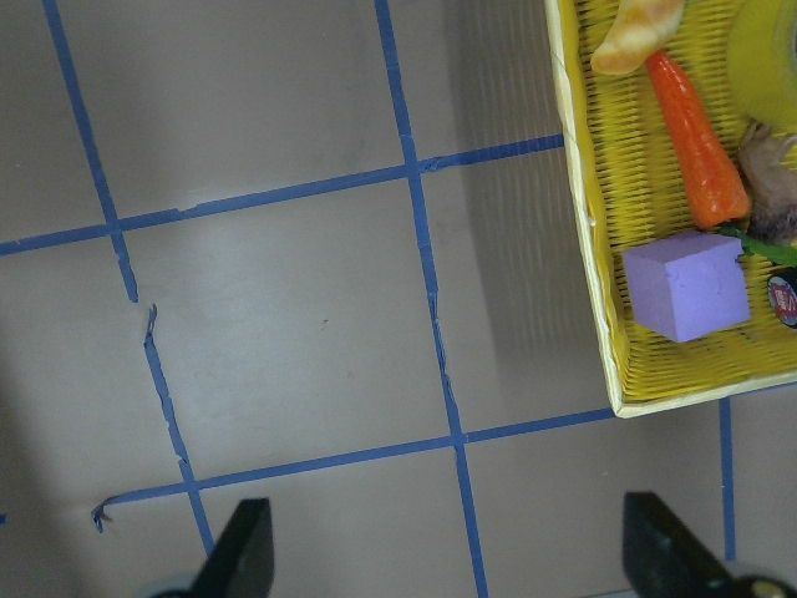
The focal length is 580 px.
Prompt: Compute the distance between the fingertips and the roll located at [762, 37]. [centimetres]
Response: 40.8 cm

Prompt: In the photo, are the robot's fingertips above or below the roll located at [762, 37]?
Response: below

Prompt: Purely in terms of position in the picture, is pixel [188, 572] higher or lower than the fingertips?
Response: lower

